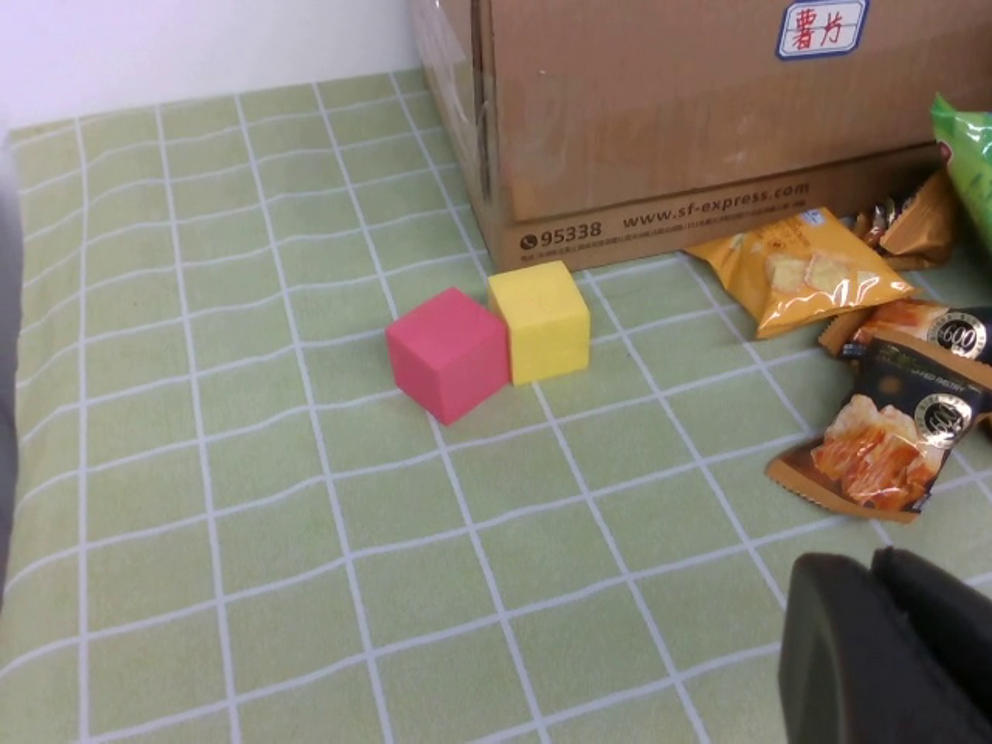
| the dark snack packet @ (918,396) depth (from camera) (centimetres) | 37.1 |
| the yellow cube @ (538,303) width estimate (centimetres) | 3.5 |
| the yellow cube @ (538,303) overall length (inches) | 2.0 |
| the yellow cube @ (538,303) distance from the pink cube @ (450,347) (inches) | 1.8 |
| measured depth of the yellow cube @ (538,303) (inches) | 16.0 |
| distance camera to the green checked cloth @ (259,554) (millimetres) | 369 |
